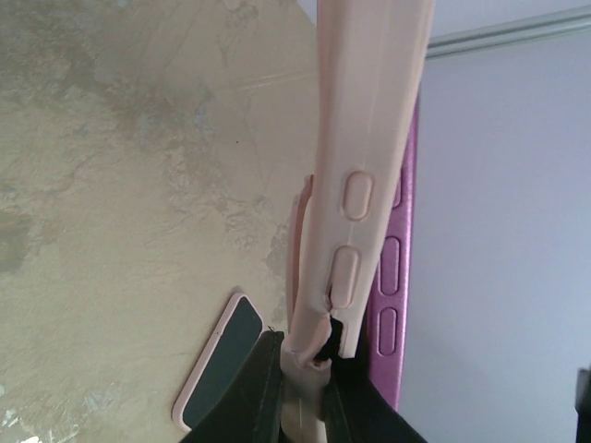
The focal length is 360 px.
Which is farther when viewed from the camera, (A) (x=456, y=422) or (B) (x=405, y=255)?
(A) (x=456, y=422)

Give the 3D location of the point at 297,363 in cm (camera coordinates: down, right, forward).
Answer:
(2.6, 0.0, 6.8)

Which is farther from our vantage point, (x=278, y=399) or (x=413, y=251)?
(x=413, y=251)

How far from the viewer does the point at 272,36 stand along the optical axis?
0.51m

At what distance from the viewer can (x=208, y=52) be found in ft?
1.27

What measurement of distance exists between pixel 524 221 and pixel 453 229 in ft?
0.39

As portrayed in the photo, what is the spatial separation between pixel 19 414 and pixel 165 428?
5.50 inches

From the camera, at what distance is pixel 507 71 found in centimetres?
65.2

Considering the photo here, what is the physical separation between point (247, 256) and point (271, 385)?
394 millimetres

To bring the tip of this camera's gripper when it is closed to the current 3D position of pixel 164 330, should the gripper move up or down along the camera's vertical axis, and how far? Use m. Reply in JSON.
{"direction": "down", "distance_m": 0.067}

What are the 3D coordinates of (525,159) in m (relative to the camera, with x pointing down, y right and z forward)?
(-0.114, 0.411, 0.641)

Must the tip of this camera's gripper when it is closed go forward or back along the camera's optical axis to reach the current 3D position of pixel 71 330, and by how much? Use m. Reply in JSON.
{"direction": "forward", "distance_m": 0.158}

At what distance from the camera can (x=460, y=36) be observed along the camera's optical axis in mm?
671

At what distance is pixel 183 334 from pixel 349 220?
34.1 cm

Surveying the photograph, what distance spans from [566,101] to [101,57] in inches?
27.90

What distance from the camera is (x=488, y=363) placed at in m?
0.67

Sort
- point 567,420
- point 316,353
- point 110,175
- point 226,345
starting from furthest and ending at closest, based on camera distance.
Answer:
point 567,420 → point 226,345 → point 110,175 → point 316,353

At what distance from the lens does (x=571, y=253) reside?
616 mm

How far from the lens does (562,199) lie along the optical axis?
620 mm

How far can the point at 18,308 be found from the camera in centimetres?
22.3

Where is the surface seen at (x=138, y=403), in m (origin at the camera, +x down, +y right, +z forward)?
(0.155, -0.136, 0.305)

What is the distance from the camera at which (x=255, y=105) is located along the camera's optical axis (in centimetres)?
47.3

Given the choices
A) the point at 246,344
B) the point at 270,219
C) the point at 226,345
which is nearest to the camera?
the point at 226,345

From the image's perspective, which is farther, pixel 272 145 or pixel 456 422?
pixel 456 422

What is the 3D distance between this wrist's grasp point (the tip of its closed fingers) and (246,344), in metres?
0.36

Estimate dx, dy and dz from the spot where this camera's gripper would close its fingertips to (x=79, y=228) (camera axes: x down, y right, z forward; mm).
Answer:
(-30, -158, 164)

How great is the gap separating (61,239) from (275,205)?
0.31 metres
